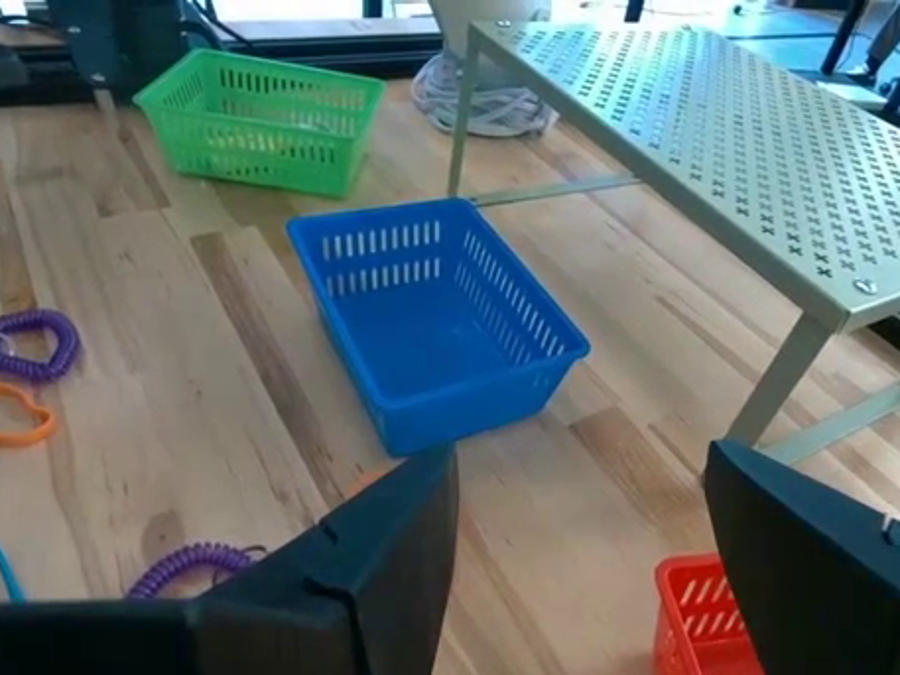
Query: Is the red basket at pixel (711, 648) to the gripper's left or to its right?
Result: Right.
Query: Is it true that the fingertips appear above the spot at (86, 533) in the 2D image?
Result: Yes.
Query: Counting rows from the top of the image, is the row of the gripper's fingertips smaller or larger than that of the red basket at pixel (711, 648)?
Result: The row number is smaller for the gripper's fingertips.
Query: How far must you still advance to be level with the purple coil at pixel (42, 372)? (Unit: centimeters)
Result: Around 19.4 cm forward.
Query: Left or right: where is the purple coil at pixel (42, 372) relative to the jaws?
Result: That's left.
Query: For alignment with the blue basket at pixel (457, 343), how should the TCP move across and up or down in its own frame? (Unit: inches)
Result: Shift 2.3 in to the left and 3.0 in down.
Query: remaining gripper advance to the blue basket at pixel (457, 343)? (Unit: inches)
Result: That'd be 10.6 in.
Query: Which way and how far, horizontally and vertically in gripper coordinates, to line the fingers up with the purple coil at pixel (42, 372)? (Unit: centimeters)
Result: The alignment correction needed for the purple coil at pixel (42, 372) in the tool frame is 25.6 cm to the left and 6.4 cm down.
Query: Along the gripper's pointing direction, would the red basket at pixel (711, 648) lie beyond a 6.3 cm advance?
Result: Yes.
